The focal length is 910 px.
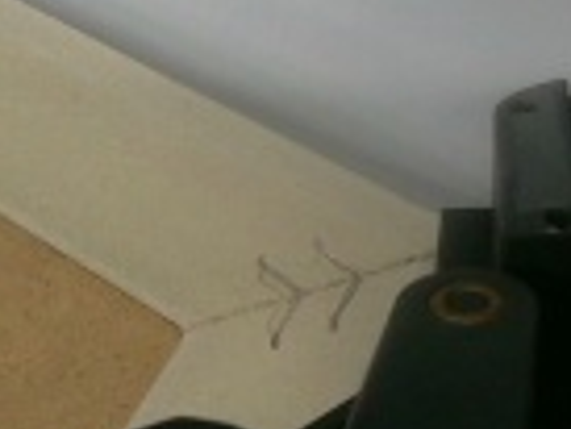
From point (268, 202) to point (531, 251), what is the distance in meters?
0.04

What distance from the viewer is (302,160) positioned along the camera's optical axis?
0.352ft

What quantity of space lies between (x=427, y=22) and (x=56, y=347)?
6.2 centimetres

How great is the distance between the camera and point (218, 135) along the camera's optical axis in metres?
0.11

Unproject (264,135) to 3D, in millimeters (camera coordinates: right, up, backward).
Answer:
(-2, 10, -112)

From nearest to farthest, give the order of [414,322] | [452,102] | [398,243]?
1. [414,322]
2. [398,243]
3. [452,102]

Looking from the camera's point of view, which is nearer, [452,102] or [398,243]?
[398,243]

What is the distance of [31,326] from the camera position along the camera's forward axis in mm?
111

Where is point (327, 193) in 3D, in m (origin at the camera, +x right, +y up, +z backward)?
(0.005, 0.002, -0.104)

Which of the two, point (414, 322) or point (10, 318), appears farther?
point (10, 318)

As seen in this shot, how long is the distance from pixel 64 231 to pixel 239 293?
0.03 metres

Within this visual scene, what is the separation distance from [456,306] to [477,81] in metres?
0.06

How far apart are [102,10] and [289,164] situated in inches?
1.89

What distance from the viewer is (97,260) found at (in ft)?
0.37

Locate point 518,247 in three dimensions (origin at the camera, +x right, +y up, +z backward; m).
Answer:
(0.020, -0.003, -0.076)

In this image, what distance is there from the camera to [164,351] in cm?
10.6

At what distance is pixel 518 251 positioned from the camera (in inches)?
2.98

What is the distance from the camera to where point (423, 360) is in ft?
0.22

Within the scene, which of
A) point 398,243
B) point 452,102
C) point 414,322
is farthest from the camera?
point 452,102

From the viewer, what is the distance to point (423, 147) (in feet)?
0.37

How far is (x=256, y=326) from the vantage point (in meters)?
0.10
